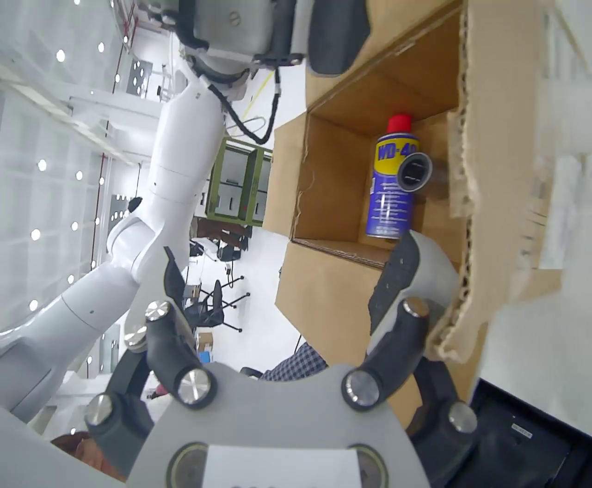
From this vantage point, how far off is the spray can at (391, 185)? Answer in millimetres. Reply in plain English.
Looks like 324 millimetres.
Can you see whether the surface at (45, 137) or the surface at (317, 447) is farther from the camera? Reply in plain English.
The surface at (45, 137) is deeper.
Could you estimate how far the surface at (334, 48) is from the camera? Answer in millimetres. Reply in plain English.
Roughly 146 millimetres from the viewpoint.
Give me the depth of the surface at (245, 188). Answer in millimetres. Reply in plain English.
The camera is 2136 millimetres from the surface at (245, 188).
